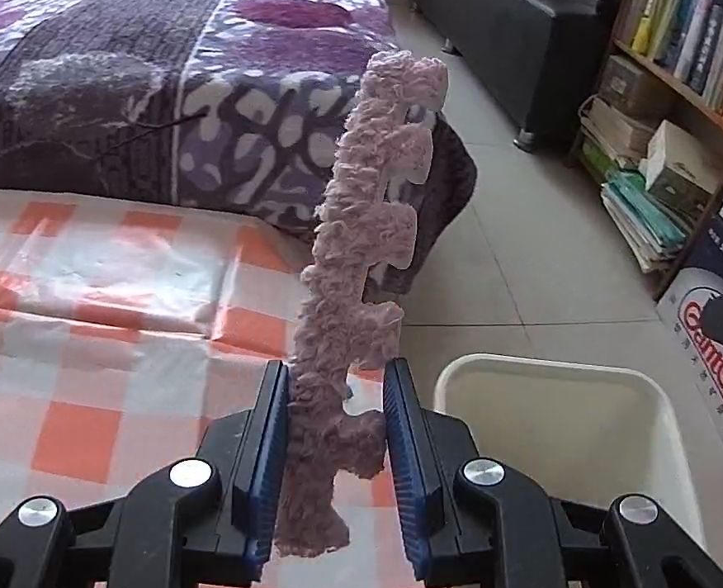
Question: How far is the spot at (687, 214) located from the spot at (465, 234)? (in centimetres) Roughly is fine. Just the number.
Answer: 46

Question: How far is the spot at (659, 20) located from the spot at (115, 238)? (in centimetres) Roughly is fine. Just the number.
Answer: 111

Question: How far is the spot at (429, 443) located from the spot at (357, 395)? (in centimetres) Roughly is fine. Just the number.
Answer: 28

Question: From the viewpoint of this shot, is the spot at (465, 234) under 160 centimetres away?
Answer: yep

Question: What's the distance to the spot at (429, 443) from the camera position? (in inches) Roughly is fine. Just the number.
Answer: 4

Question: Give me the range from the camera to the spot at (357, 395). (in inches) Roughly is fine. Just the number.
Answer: 15

